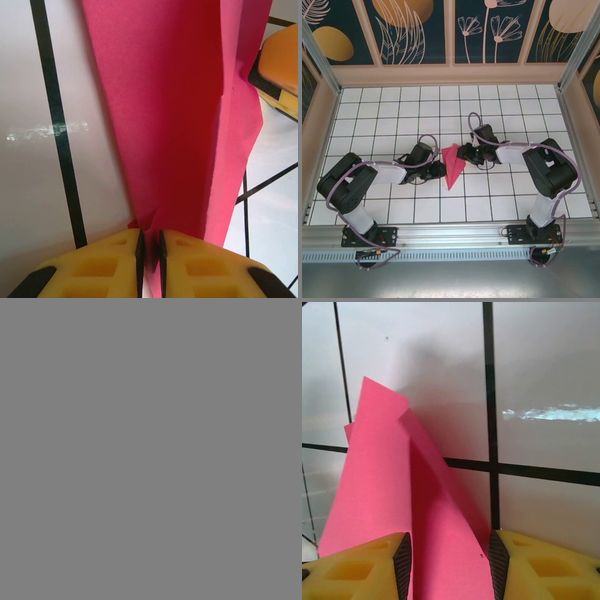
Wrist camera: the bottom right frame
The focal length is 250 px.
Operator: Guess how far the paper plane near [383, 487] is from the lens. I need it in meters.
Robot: The camera is 0.135 meters from the paper plane near [383, 487].
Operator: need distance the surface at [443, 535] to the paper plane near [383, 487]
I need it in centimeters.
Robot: Best guess: 4.6 centimeters.
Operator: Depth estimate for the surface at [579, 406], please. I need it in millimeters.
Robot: It's about 69 millimeters away.
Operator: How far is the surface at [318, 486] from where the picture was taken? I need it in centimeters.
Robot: The surface at [318, 486] sits about 20.4 centimeters away.
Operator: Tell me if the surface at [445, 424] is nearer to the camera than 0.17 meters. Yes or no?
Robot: yes
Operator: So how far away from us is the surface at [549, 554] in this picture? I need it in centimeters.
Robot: 7.0 centimeters or so.
